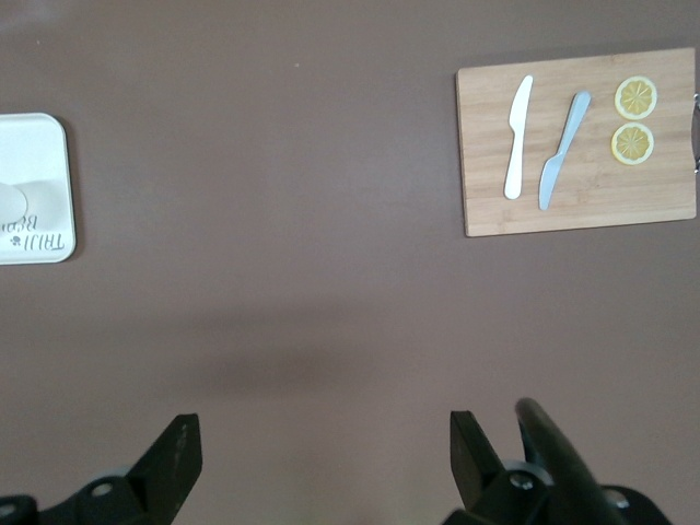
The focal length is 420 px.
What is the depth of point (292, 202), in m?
0.63
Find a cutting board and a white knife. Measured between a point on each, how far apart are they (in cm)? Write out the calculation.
Cutting board: at (598, 191), depth ≈ 59.9 cm
White knife: at (518, 109), depth ≈ 59.2 cm
Gap in the image plane ≈ 16.3 cm
Depth gap = 59.9 − 59.2 = 0.7 cm
Total distance = √(gap in the image plane² + depth gap²) = √(16.3² + 0.7²) = 16.3 cm
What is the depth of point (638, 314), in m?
0.63
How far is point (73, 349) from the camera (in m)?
0.65
